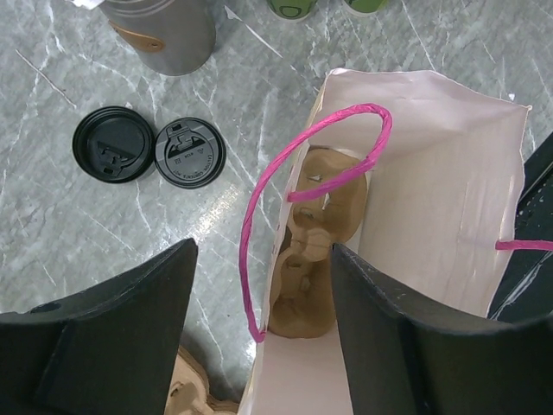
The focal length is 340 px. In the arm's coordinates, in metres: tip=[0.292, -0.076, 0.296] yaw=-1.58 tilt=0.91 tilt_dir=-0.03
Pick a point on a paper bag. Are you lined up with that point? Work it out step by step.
Paper bag: pixel (446, 183)
Going straight down, the gripper lands at: (268, 230)
Gap right in the picture: about 0.132 m
Gap up in the picture: about 0.040 m
Picture right, in the arm's axes = (cos(yaw), sin(yaw)) = (cos(-1.58), sin(-1.58)) = (-0.009, -1.000)
Picture up, in the arm's axes = (-sin(yaw), cos(yaw)) = (1.000, -0.009)
Move = gap right * picture right + gap up * picture up = 0.132 * (-0.009, -1.000) + 0.040 * (1.000, -0.009) = (0.039, -0.132) m
Goal = tip + move = (0.292, -0.076) + (0.039, -0.132) = (0.331, -0.208) m
Length of the move = sqrt(0.039^2 + (-0.132)^2) = 0.138 m
Lined up (within 0.02 m)? 0.138 >= 0.02, so no
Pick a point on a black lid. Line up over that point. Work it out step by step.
Black lid: pixel (112, 137)
Going straight down, the gripper lands at: (268, 230)
Gap right in the picture: about -0.190 m
Gap up in the picture: about 0.112 m
Picture right, in the arm's axes = (cos(yaw), sin(yaw)) = (cos(-1.58), sin(-1.58)) = (-0.009, -1.000)
Picture up, in the arm's axes = (-sin(yaw), cos(yaw)) = (1.000, -0.009)
Move = gap right * picture right + gap up * picture up = -0.190 * (-0.009, -1.000) + 0.112 * (1.000, -0.009) = (0.114, 0.189) m
Goal = tip + move = (0.292, -0.076) + (0.114, 0.189) = (0.406, 0.113) m
Length of the move = sqrt(0.114^2 + 0.189^2) = 0.221 m
Lined up before the move (within 0.02 m)? 0.221 >= 0.02, so no
